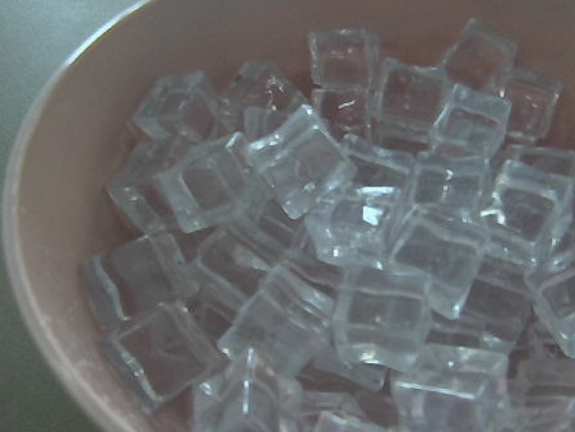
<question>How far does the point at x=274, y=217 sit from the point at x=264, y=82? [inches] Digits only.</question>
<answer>2.4</answer>
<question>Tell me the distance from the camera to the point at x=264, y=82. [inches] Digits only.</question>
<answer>8.7</answer>
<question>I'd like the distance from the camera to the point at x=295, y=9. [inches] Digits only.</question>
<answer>8.9</answer>
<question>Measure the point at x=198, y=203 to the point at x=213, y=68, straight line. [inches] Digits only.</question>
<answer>2.3</answer>
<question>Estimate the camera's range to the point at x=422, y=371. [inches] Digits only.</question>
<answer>6.0</answer>
